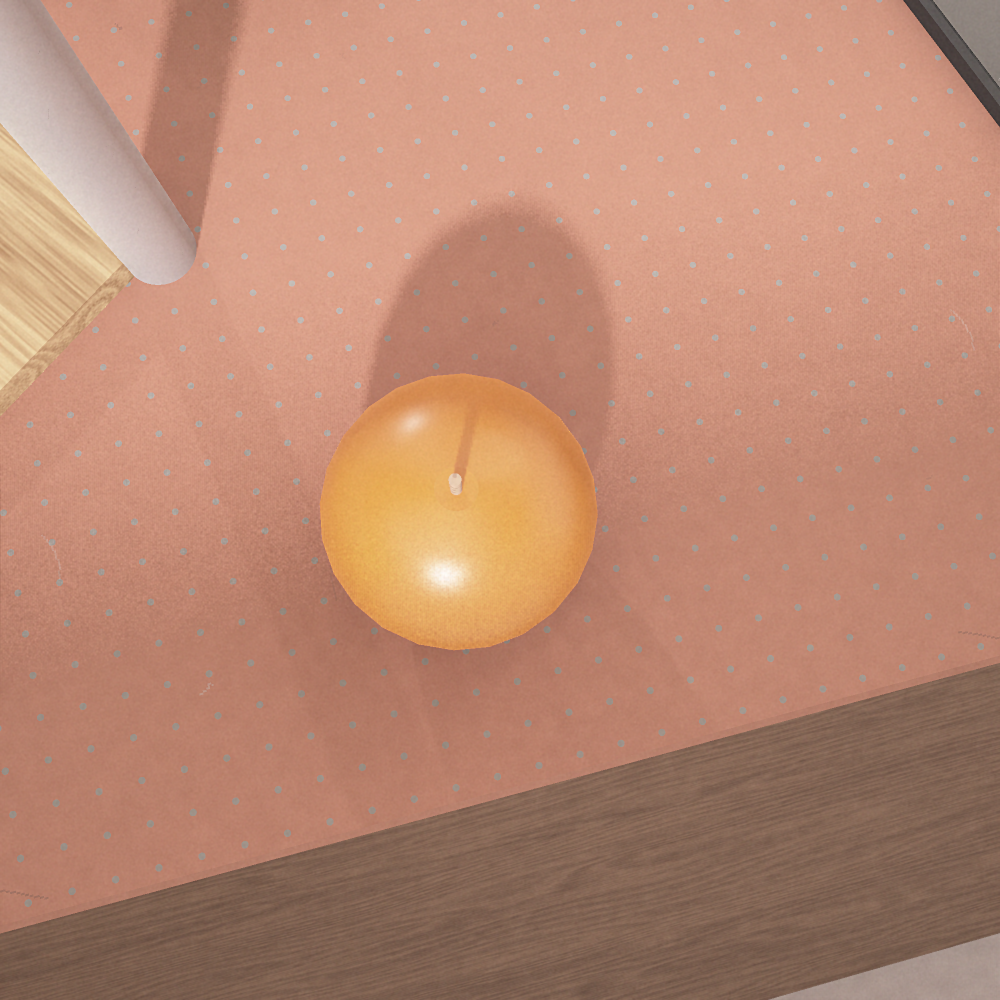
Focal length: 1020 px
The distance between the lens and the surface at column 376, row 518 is 21.1 cm.
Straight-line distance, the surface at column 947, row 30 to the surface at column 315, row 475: 21.4 cm.
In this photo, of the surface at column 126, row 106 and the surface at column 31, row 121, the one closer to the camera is the surface at column 31, row 121.
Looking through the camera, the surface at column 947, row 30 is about 28.5 cm away.
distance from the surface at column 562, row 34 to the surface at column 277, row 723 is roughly 20.6 cm
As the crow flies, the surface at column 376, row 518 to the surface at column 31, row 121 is 10.1 cm.
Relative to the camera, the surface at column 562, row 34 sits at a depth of 29.0 cm.
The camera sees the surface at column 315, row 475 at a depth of 26.7 cm.
